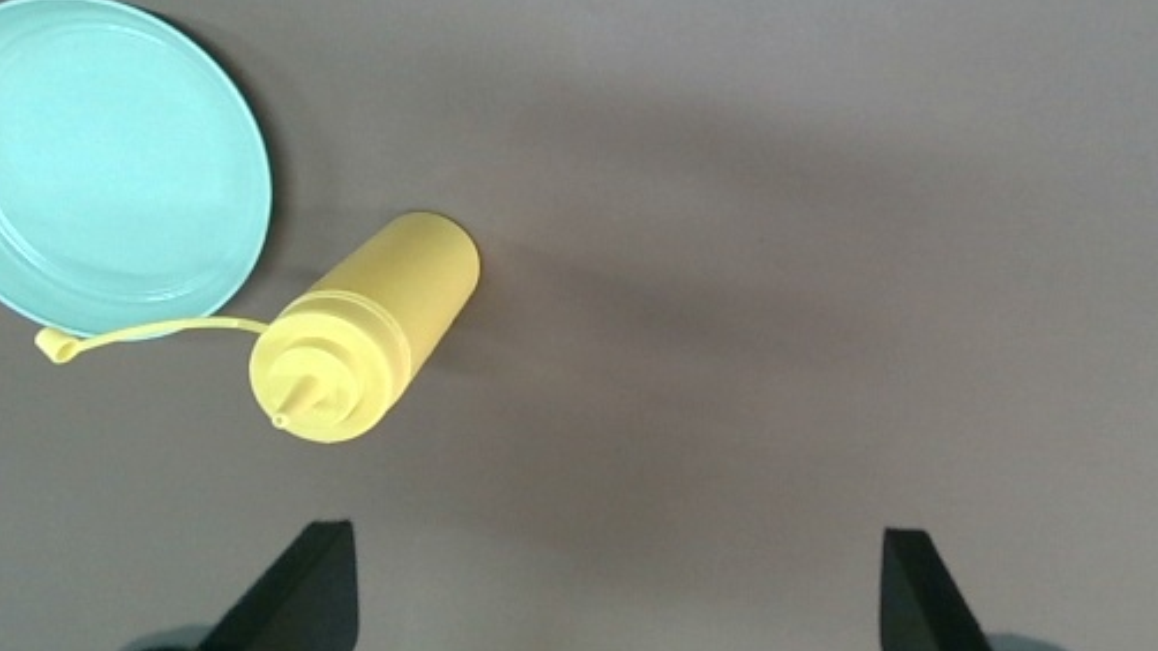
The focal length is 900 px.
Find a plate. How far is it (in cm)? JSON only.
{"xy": [104, 148], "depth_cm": 51.1}
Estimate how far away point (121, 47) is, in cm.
49.4
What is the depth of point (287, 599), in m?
0.123
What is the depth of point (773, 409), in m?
0.563
